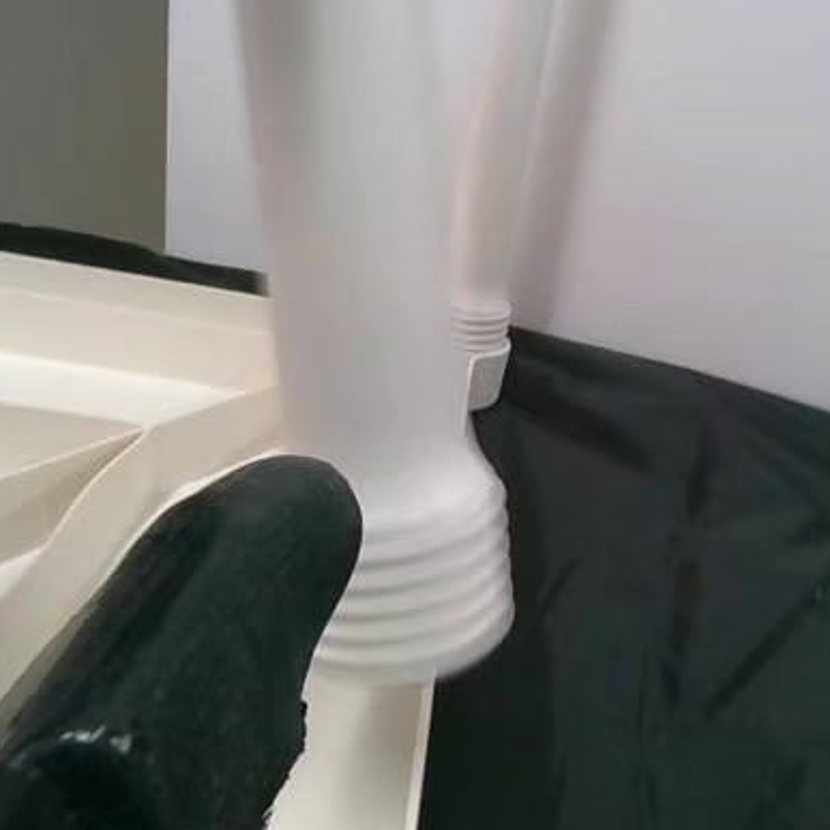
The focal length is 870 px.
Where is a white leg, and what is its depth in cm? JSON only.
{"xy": [490, 194], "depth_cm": 50.1}
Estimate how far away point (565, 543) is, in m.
0.352
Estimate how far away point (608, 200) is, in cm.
49.1
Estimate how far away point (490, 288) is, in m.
0.517
